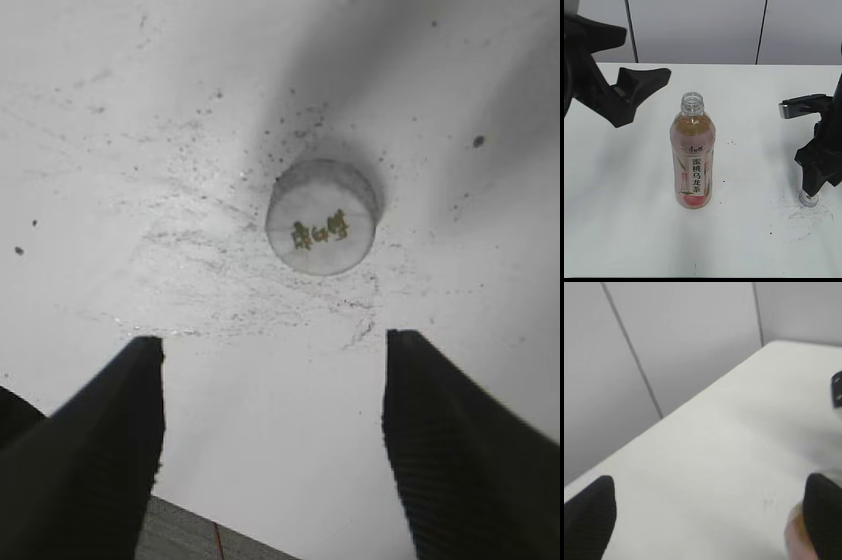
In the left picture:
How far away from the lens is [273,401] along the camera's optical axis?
20.2 cm

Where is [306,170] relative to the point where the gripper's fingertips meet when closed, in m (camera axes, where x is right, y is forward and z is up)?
(0.008, 0.023, 0.049)

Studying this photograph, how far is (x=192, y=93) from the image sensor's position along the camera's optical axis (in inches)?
5.68

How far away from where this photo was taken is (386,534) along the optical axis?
0.767ft

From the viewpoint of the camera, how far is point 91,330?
197 millimetres

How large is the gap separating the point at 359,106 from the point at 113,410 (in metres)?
0.092

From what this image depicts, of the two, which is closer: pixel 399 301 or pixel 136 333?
pixel 399 301

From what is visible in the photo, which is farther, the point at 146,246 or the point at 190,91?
the point at 146,246

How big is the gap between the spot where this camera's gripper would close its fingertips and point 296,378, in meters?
0.074

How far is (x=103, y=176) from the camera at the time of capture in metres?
0.162

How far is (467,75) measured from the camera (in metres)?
0.131

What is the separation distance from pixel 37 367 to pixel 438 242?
0.148m

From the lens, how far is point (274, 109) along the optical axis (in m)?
0.143

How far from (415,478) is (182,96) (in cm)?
10.4

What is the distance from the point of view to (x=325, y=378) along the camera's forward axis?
19.2 centimetres

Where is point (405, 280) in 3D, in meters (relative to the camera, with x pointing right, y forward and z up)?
(0.036, 0.165, 0.000)

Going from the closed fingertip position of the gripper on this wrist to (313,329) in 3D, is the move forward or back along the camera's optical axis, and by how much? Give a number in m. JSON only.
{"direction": "forward", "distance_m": 0.059}

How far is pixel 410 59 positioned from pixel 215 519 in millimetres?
198

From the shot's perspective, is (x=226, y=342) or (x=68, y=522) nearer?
(x=68, y=522)

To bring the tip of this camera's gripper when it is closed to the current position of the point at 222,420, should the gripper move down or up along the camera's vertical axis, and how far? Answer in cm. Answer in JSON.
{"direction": "down", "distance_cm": 3.1}

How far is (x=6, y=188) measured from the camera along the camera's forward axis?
0.556ft

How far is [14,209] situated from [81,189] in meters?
0.024

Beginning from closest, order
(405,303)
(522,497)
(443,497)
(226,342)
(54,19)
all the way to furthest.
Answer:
(522,497) < (443,497) < (54,19) < (405,303) < (226,342)

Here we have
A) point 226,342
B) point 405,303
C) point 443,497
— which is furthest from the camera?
point 226,342

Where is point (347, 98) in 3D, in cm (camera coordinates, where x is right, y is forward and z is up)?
(1.6, 13.9, 4.4)

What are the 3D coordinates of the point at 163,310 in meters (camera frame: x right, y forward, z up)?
(-0.038, 0.187, -0.010)
